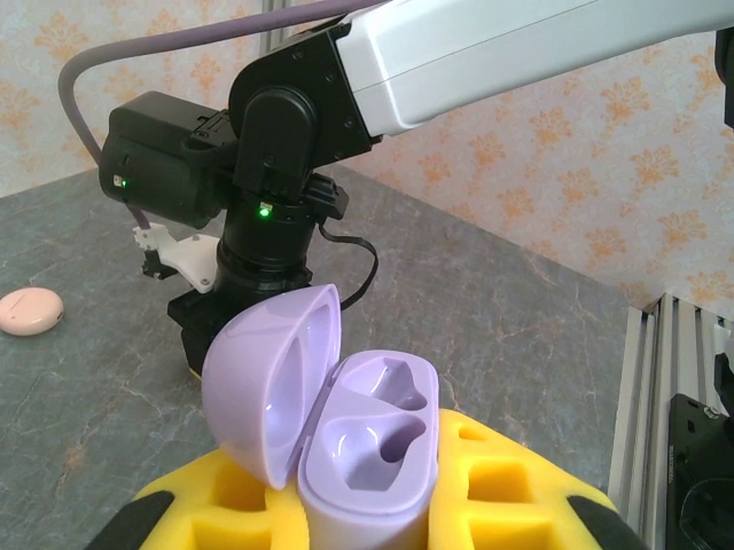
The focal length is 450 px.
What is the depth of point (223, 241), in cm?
29.8
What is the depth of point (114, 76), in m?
0.58
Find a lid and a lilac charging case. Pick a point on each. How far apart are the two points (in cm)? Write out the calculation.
Lid: pixel (268, 363), depth ≈ 6.1 cm
Lilac charging case: pixel (350, 426), depth ≈ 7.2 cm
Offset in the image plane ≈ 1.6 cm
Depth offset = 7.2 - 6.1 = 1.1 cm
Distance = √(offset in the image plane² + depth offset²) = √(1.6² + 1.1²) = 1.9 cm
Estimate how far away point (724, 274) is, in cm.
60.0
